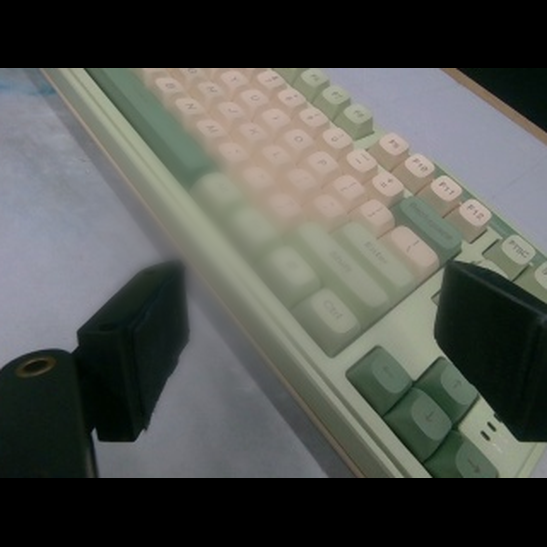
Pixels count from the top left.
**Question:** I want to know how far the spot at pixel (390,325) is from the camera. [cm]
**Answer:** approximately 14.7 cm

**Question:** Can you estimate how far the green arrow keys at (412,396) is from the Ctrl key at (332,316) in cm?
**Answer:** approximately 3.9 cm

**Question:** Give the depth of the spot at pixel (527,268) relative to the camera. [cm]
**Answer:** approximately 17.6 cm

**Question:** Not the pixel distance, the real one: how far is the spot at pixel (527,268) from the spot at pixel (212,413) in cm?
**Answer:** approximately 16.0 cm

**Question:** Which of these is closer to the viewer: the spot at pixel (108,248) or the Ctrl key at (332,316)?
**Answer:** the Ctrl key at (332,316)

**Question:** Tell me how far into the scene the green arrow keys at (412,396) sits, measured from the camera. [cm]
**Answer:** approximately 12.7 cm

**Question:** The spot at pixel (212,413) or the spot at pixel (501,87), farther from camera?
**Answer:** the spot at pixel (501,87)

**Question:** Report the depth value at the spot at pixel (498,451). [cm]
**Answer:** approximately 12.8 cm

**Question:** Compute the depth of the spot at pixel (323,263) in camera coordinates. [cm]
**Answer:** approximately 15.0 cm

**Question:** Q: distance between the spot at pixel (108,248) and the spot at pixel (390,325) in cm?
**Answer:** approximately 12.3 cm

